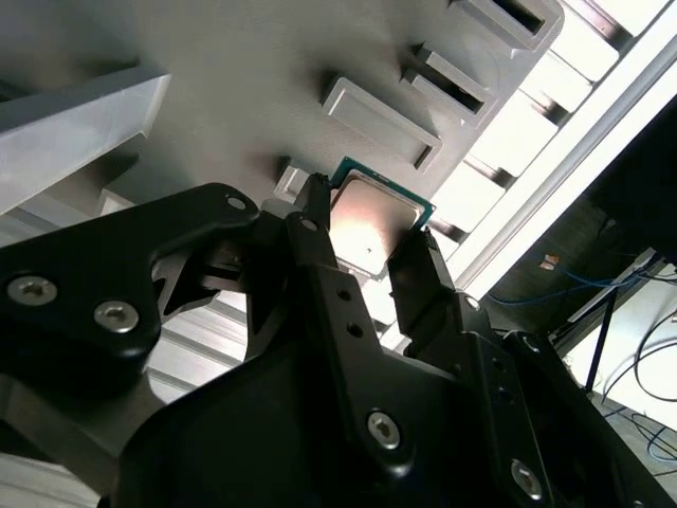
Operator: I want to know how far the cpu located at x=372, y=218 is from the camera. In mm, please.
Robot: The camera sees the cpu located at x=372, y=218 at a depth of 148mm.
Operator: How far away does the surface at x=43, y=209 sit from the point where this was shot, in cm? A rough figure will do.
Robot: From the lens, the surface at x=43, y=209 is about 23cm away.
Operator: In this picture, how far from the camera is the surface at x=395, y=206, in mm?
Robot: The surface at x=395, y=206 has a depth from the camera of 146mm.
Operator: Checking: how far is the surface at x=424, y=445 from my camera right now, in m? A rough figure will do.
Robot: Along the camera's viewing axis, the surface at x=424, y=445 is 0.07m out.
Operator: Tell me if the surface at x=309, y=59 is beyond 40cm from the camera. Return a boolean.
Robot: false
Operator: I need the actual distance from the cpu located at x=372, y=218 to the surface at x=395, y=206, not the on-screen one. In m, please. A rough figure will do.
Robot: The real-world distance between the cpu located at x=372, y=218 and the surface at x=395, y=206 is approximately 0.01m.
